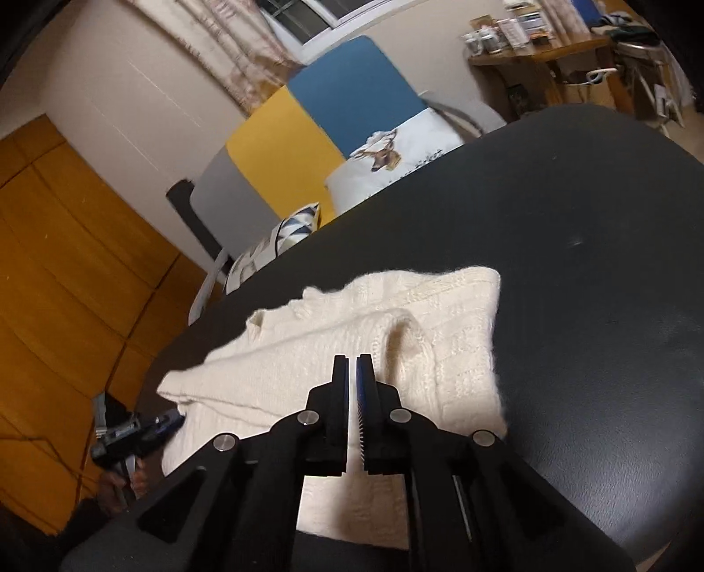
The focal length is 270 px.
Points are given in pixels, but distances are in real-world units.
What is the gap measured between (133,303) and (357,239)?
1.434 meters

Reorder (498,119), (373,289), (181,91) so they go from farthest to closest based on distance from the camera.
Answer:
1. (181,91)
2. (498,119)
3. (373,289)

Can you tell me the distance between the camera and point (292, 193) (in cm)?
105.6

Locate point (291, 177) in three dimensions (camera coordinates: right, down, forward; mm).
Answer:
(-224, -470, 1012)

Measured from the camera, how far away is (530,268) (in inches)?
7.25

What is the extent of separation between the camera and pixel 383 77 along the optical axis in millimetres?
741

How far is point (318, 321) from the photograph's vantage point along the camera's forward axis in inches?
11.56

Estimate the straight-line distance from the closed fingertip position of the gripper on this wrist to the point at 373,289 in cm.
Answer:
14.4

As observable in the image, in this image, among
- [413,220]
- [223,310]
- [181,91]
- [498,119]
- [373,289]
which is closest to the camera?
[373,289]

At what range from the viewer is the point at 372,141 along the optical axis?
0.807 meters

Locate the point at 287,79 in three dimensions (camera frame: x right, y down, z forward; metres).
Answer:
(-0.252, -0.901, 0.851)

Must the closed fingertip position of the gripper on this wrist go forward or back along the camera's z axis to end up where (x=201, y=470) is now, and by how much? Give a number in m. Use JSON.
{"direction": "back", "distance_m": 0.074}

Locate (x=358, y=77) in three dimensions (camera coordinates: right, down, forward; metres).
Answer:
(0.043, -0.789, 0.755)

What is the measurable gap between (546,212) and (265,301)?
459 millimetres

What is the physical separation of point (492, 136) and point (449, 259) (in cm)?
27.4

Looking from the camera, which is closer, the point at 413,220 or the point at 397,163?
the point at 413,220

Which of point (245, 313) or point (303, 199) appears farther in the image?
point (303, 199)

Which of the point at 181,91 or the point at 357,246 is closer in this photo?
the point at 357,246

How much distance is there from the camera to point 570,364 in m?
0.124

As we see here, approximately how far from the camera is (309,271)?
1.449 feet

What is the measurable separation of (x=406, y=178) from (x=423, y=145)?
0.361 metres

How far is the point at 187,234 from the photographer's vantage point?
1548 millimetres

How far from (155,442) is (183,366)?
311mm

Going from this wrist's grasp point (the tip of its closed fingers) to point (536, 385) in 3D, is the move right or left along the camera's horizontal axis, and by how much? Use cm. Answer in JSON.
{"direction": "right", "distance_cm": 12.0}

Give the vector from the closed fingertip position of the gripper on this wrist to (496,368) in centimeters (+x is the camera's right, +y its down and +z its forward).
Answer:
(10.2, 1.5, 3.2)

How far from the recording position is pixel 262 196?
3.541ft

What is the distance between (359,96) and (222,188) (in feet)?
2.387
